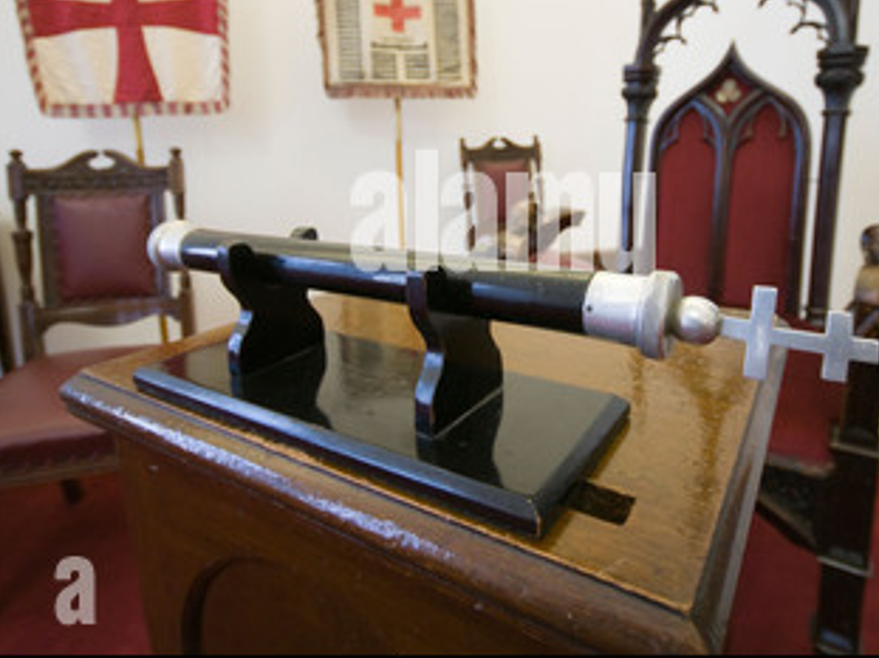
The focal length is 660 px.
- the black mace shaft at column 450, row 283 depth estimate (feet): 2.2
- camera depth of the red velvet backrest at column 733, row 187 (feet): 5.0
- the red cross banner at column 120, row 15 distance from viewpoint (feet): 6.3
